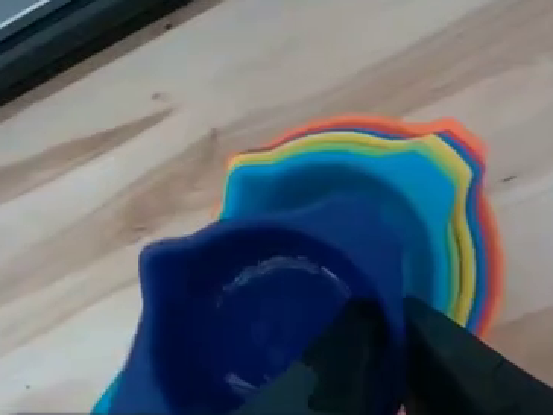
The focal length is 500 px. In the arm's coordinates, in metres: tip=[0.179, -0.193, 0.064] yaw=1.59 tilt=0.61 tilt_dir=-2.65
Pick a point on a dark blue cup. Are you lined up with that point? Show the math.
Dark blue cup: pixel (265, 315)
Spot straight below the gripper: (432, 321)
Offset right in the image ~ -0.025 m
Offset up in the image ~ 0.001 m
Image right, in the arm's axes = (cos(yaw), sin(yaw)) = (cos(1.59), sin(1.59)) = (-0.019, 1.000)
Image up, in the arm's axes = (-sin(yaw), cos(yaw)) = (-1.000, -0.019)
Move = offset right * image right + offset up * image up = -0.025 * (-0.019, 1.000) + 0.001 * (-1.000, -0.019) = (-0.001, -0.025) m
New position = tip + move = (0.179, -0.193) + (-0.001, -0.025) = (0.178, -0.218) m
Distance to move = sqrt((-0.001)**2 + (-0.025)**2) = 0.025 m
Lined up (within 0.02 m)? 0.025 >= 0.02, so no
